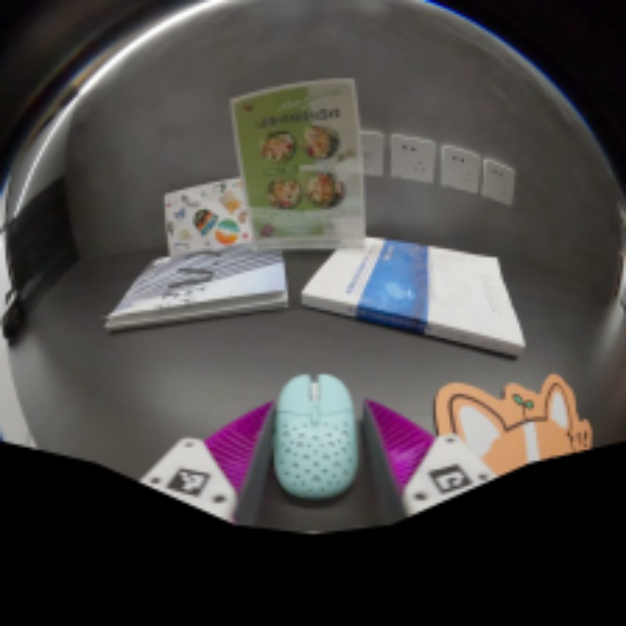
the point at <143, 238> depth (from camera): 55.0cm
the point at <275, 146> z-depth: 33.4cm
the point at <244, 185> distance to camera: 38.2cm
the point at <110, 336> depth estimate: 27.6cm
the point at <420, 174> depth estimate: 38.3cm
